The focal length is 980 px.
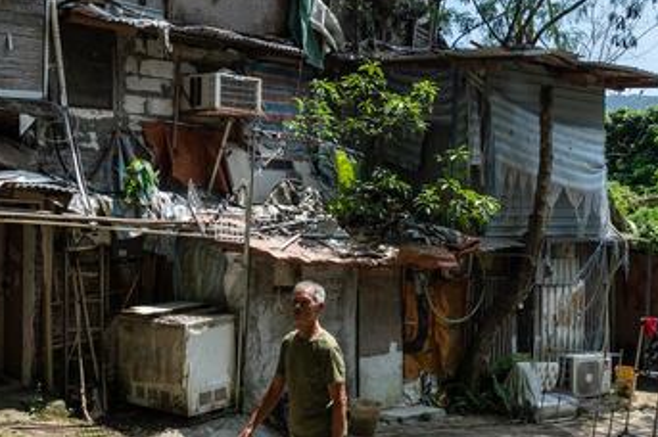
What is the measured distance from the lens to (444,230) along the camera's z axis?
14729 mm

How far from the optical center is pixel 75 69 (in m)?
14.6

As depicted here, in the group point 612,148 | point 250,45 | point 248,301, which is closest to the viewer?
point 248,301

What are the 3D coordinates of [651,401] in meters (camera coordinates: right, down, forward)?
(5.91, 3.35, 17.69)

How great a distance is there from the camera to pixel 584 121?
1726 centimetres

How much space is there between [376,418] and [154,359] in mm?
3050

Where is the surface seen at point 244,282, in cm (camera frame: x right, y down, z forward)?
(-111, 85, 1335)

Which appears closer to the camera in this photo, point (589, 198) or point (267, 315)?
point (267, 315)

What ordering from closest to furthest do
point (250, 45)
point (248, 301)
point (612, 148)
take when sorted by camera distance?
point (248, 301) < point (250, 45) < point (612, 148)

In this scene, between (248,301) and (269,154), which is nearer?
(248,301)

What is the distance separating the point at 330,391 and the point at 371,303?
8.48 meters

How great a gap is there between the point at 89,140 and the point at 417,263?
16.8 feet

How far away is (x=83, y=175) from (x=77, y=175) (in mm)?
558

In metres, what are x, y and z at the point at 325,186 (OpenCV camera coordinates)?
(-0.05, -0.55, 16.78)

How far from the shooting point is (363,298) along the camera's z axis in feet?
48.0

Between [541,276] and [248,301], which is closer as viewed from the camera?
[248,301]

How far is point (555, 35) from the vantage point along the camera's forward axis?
2101cm

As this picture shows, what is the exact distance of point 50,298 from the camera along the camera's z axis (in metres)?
13.7

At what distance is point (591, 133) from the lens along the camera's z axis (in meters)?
17.4

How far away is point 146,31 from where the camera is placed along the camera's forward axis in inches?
572

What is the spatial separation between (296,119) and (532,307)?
545 centimetres

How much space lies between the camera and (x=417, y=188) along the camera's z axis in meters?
16.3

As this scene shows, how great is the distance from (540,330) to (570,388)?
3.75 feet
